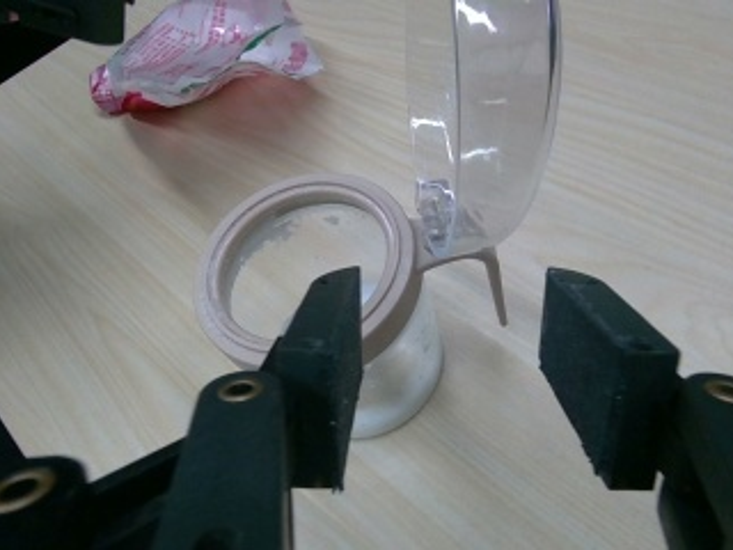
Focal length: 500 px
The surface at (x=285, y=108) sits 37 cm from the camera.
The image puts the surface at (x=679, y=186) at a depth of 26 cm.
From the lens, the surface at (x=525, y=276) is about 25 cm away.
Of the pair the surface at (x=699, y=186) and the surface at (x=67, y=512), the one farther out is the surface at (x=699, y=186).
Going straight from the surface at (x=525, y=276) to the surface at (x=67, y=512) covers 23 cm.
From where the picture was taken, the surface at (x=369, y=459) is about 22 cm away.
